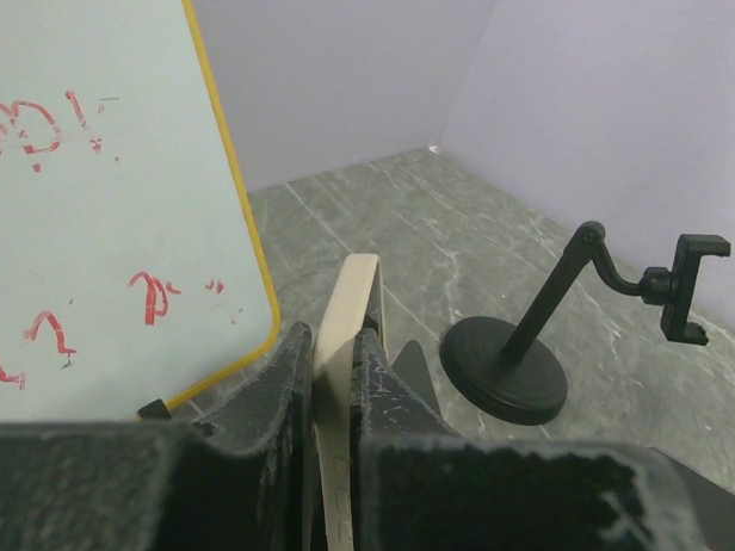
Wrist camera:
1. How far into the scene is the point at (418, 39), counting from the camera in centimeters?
66.0 cm
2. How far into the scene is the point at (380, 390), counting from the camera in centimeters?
9.7 cm
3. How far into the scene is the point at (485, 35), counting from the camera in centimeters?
78.9 cm
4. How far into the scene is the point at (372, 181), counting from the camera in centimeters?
67.5 cm
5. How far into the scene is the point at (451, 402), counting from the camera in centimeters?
40.1 cm
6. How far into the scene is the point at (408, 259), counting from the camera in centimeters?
54.9 cm
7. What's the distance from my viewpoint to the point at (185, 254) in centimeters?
30.4 cm
